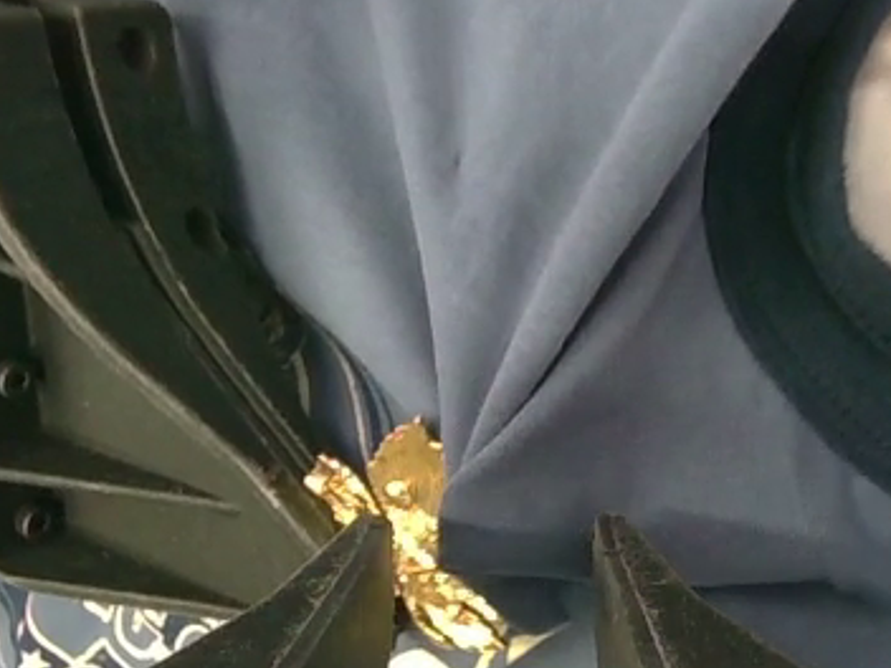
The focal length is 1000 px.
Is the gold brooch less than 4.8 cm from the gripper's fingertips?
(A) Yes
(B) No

(A)

